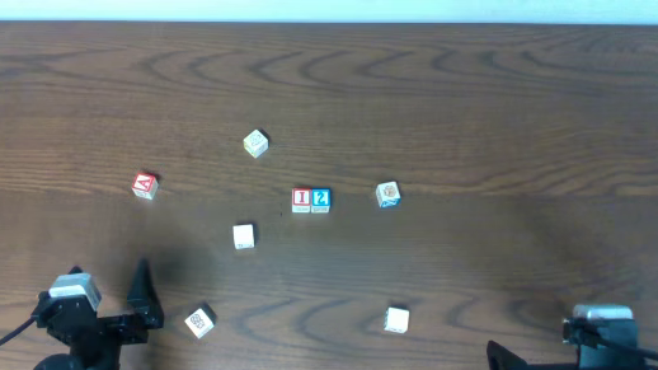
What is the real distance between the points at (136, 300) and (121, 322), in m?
0.030
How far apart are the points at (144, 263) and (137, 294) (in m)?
0.062
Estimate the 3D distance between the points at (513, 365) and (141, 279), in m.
0.429
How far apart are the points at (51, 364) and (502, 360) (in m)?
0.440
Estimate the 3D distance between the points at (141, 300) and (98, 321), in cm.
5.7
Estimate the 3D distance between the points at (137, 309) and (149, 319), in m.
0.023
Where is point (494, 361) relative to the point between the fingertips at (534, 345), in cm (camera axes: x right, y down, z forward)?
-4.9, 1.3, -2.0
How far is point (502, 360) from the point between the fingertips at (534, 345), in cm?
10.1
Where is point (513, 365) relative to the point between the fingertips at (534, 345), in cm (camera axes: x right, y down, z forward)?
-5.5, 0.1, -8.7
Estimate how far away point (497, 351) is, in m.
0.575
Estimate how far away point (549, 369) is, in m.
0.525
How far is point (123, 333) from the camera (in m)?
0.695
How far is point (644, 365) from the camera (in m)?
0.430
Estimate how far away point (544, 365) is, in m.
0.530
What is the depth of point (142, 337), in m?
0.710
